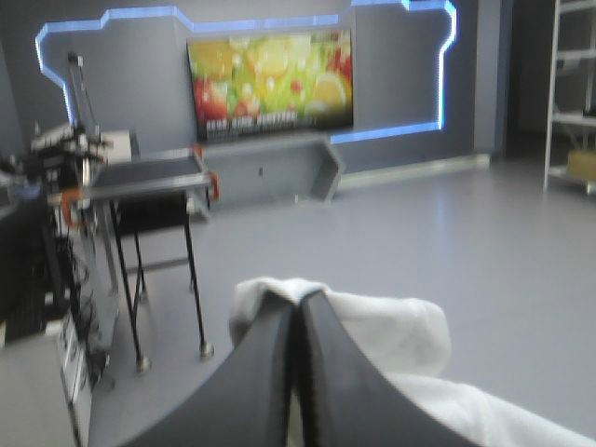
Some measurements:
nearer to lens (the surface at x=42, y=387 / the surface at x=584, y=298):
The surface at x=42, y=387
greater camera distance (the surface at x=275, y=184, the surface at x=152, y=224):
The surface at x=275, y=184
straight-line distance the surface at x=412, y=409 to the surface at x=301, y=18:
4.0 meters
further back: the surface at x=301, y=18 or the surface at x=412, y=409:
The surface at x=301, y=18
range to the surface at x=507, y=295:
2.4 meters
